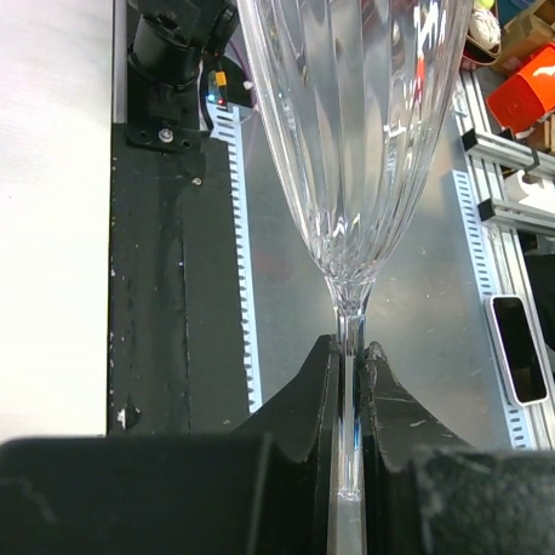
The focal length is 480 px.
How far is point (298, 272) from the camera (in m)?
0.502
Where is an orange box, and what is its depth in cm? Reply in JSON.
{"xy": [536, 83], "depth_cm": 243.5}
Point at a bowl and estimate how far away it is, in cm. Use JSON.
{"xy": [352, 109], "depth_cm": 8.8}
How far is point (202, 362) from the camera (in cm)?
41.4
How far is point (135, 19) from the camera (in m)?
0.490
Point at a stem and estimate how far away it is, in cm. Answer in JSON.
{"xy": [348, 364], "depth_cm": 12.2}
